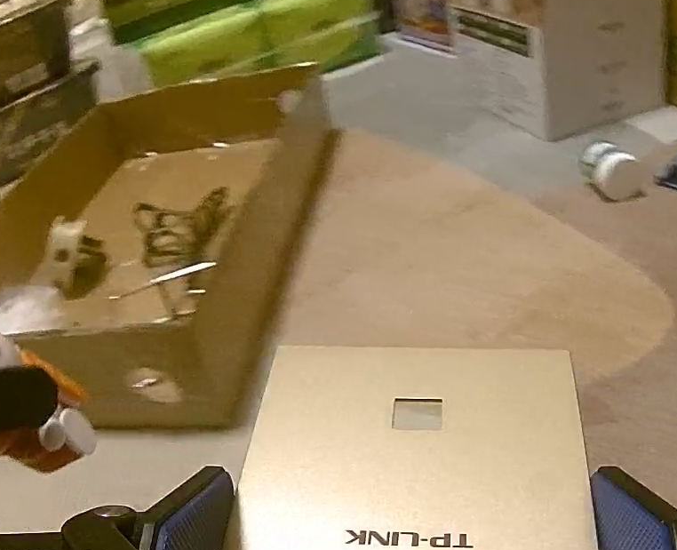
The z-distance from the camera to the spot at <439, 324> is 33.8 centimetres.
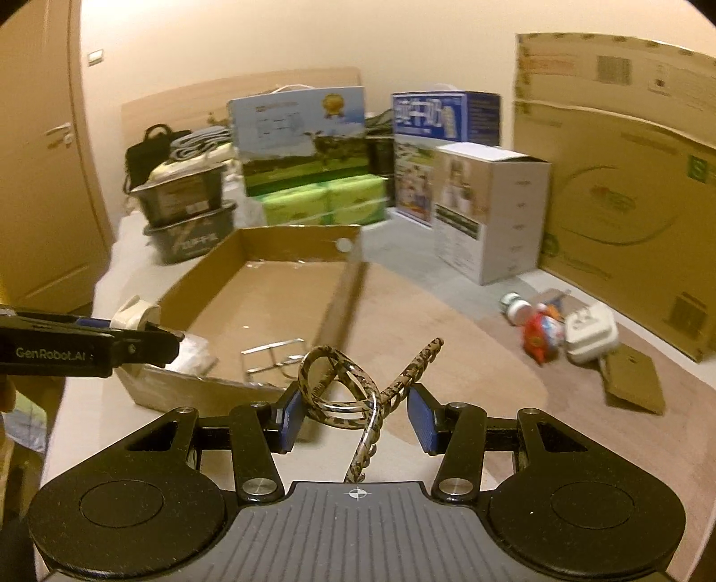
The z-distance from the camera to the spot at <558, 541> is 3.7 centimetres.
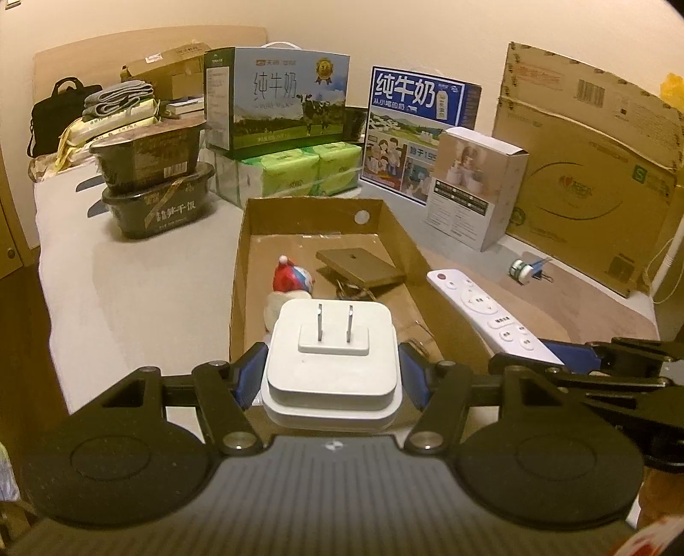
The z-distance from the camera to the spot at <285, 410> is 11.7 centimetres.
